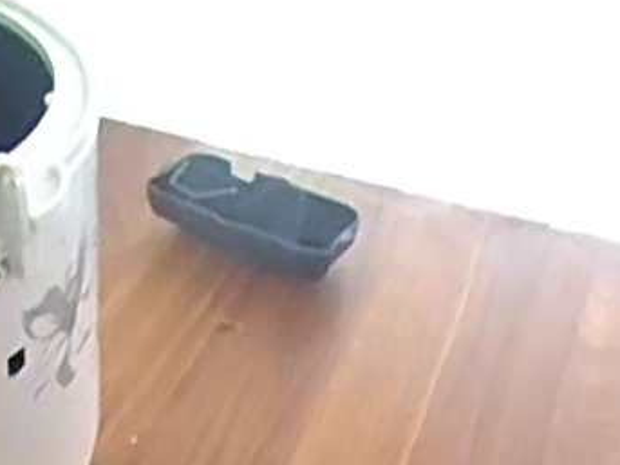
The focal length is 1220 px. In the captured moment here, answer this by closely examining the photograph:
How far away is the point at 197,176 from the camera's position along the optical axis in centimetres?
66.3

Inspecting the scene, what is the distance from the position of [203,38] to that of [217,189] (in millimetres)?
1050

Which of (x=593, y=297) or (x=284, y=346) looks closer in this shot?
(x=284, y=346)

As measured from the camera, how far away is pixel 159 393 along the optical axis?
540 millimetres

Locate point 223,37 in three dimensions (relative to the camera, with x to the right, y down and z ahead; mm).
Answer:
(-117, -262, 1626)

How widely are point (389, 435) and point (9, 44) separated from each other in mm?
234

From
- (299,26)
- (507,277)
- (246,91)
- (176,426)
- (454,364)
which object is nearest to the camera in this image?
(176,426)

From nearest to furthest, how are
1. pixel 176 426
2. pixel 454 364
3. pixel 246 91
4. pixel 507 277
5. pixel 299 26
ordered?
pixel 176 426, pixel 454 364, pixel 507 277, pixel 299 26, pixel 246 91

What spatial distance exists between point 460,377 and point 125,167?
287mm

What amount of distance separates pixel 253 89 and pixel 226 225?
3.571ft

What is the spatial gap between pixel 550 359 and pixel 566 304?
1.72 inches

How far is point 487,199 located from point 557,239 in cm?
108.2

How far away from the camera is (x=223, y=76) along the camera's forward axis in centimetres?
169.9

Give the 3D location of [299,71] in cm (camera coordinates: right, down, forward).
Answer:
(-1.5, -21.5, 162.6)

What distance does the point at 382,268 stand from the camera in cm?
64.1

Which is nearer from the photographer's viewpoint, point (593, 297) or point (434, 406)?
point (434, 406)

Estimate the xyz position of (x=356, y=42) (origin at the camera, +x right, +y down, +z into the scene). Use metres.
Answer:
(0.058, -0.234, 1.497)

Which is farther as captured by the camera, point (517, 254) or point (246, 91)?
point (246, 91)

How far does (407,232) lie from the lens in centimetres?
67.5

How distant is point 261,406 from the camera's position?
535mm

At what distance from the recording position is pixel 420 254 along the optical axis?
65.5 centimetres

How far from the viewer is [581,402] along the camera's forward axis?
567 mm

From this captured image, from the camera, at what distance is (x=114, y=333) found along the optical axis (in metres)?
0.596
